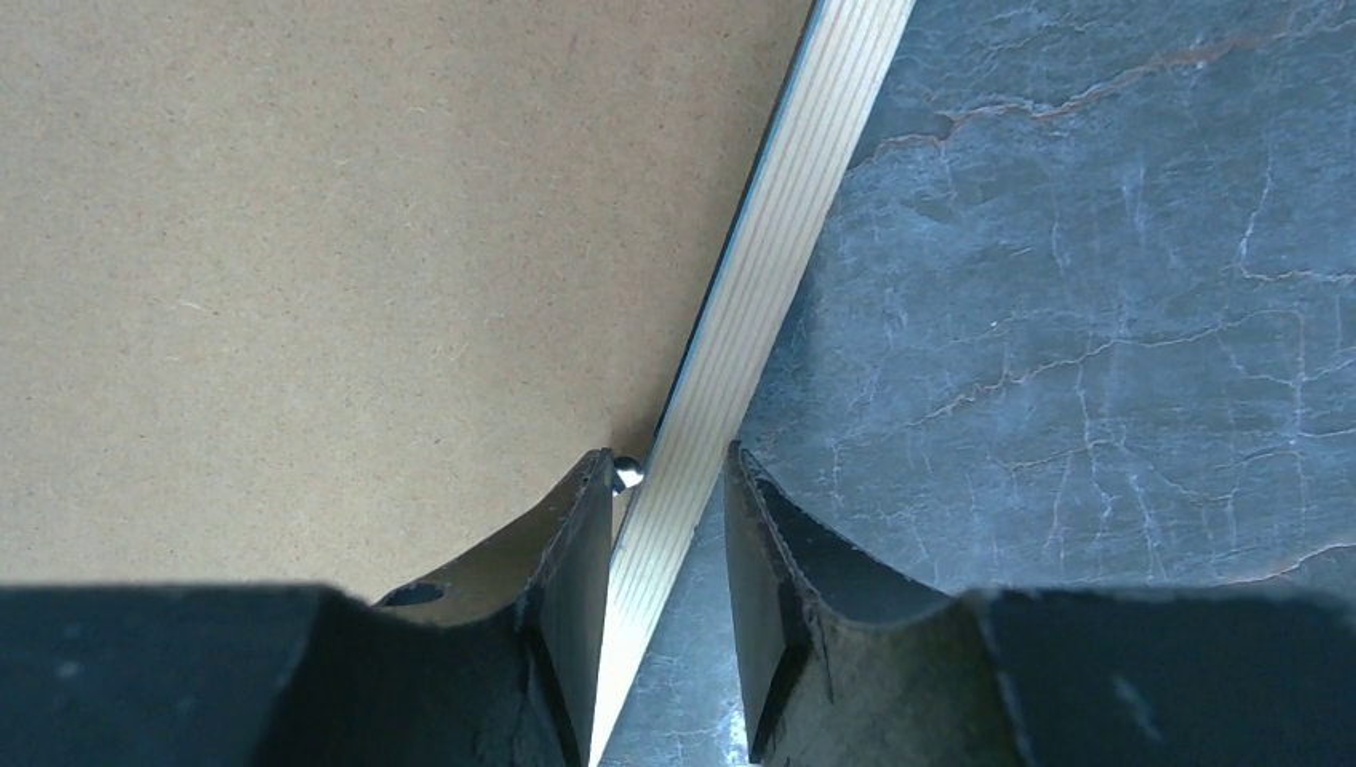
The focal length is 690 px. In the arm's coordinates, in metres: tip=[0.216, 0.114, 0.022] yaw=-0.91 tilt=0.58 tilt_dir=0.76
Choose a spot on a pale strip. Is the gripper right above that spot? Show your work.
Pale strip: pixel (806, 174)
Going straight down, the gripper lands at: (669, 452)
Error right in the picture ≈ 0.027 m
Error up in the picture ≈ 0.060 m
Picture right, in the arm's axes = (cos(yaw), sin(yaw)) = (cos(-0.91), sin(-0.91)) = (0.614, -0.790)
Picture up, in the arm's axes = (-sin(yaw), cos(yaw)) = (0.790, 0.614)
Move = error right × picture right + error up × picture up = 0.027 × (0.614, -0.790) + 0.060 × (0.790, 0.614) = (0.064, 0.016) m
New position = tip + move = (0.216, 0.114) + (0.064, 0.016) = (0.280, 0.130) m
Distance to move = √(0.064² + 0.016²) = 0.066 m
Lined up (within 0.02 m)? 0.066 ≥ 0.02, so no
